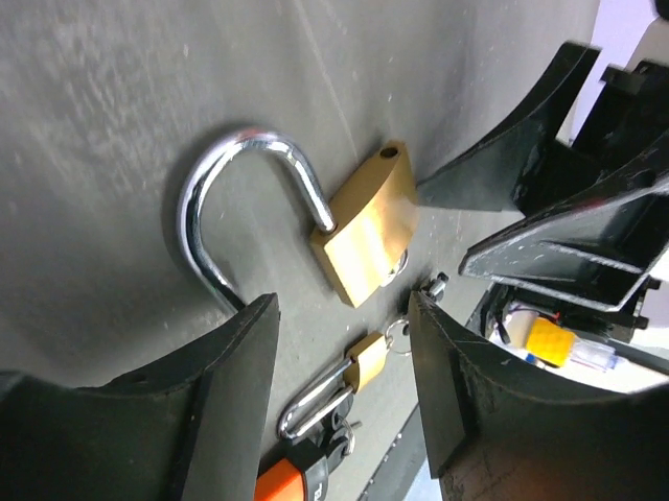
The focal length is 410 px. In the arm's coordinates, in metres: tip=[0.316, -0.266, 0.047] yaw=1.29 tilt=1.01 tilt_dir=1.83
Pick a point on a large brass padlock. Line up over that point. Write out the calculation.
Large brass padlock: at (374, 208)
Going straight down, the gripper lands at: (279, 278)
Error right in the image ≈ 0.044 m
Error up in the image ≈ 0.022 m
Image right, in the arm's axes = (cos(yaw), sin(yaw)) = (cos(1.29), sin(1.29)) = (0.277, 0.961)
Image up, in the arm's axes = (-sin(yaw), cos(yaw)) = (-0.961, 0.277)
Move = error right · image right + error up · image up = 0.044 · (0.277, 0.961) + 0.022 · (-0.961, 0.277) = (-0.009, 0.048) m
Goal = tip + move = (0.316, -0.266) + (-0.009, 0.048) = (0.307, -0.218) m
Distance to move = √((-0.009)² + 0.048²) = 0.049 m
Already lined up (within 0.02 m)? 0.049 ≥ 0.02, so no
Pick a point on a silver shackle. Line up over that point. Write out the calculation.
Silver shackle: at (249, 140)
Going straight down, the gripper lands at: (279, 278)
Error right in the image ≈ -0.013 m
Error up in the image ≈ 0.058 m
Image right, in the arm's axes = (cos(yaw), sin(yaw)) = (cos(1.29), sin(1.29)) = (0.277, 0.961)
Image up, in the arm's axes = (-sin(yaw), cos(yaw)) = (-0.961, 0.277)
Move = error right · image right + error up · image up = -0.013 · (0.277, 0.961) + 0.058 · (-0.961, 0.277) = (-0.059, 0.004) m
Goal = tip + move = (0.316, -0.266) + (-0.059, 0.004) = (0.257, -0.262) m
Distance to move = √((-0.059)² + 0.004²) = 0.059 m
Already lined up (within 0.02 m)? 0.059 ≥ 0.02, so no
